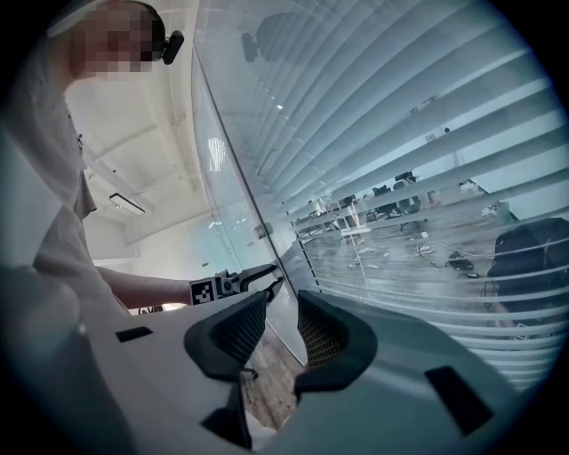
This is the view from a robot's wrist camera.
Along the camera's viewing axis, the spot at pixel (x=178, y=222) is 367.6 cm out.
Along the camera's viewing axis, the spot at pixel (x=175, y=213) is 367.8 cm out.
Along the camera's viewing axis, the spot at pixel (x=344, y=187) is 14.0 cm out.
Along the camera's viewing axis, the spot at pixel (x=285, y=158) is 20.4 cm out.
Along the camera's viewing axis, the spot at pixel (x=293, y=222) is 25.8 cm out.
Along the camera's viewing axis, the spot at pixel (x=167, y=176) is 266.3 cm out.
